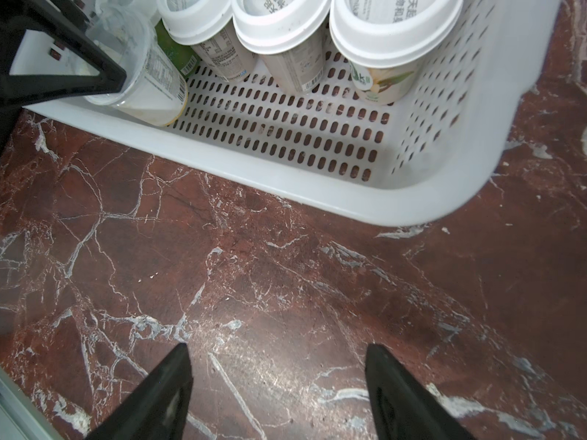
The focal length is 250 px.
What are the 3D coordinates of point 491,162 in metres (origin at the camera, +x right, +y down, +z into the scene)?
(0.071, -0.019, 0.094)

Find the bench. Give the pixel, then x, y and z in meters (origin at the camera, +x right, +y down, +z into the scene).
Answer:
(273, 286), at (-0.018, 0.052, 0.211)

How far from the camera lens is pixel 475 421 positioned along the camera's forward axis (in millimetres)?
165

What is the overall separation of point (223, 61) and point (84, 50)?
0.387ft

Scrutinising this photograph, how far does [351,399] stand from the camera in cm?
18.3

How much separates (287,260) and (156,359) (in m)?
0.153

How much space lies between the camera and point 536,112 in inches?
7.48

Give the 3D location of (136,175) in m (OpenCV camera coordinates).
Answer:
(-0.182, -0.048, 0.273)

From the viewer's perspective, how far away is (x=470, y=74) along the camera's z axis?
11.3 centimetres

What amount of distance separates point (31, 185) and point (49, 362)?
22.5 centimetres

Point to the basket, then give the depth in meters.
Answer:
(273, 179), 0.114 meters

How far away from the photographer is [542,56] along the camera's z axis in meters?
0.097

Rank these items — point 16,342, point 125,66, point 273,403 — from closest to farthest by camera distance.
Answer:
point 125,66, point 273,403, point 16,342

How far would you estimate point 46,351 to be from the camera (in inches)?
10.17

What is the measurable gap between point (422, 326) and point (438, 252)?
51mm

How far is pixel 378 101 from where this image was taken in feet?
0.676

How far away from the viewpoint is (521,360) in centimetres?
16.6

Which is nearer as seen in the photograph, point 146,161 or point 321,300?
point 321,300

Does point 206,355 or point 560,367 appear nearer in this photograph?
point 560,367
